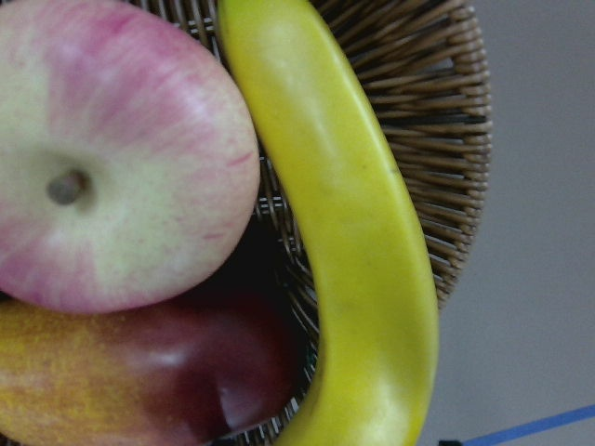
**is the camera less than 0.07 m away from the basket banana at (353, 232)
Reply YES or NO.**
NO

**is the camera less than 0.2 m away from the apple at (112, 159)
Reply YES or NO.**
YES

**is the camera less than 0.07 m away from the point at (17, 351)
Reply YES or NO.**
NO

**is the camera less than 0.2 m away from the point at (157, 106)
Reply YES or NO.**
YES

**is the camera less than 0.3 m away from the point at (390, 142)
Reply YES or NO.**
YES

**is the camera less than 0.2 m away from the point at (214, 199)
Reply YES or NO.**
YES

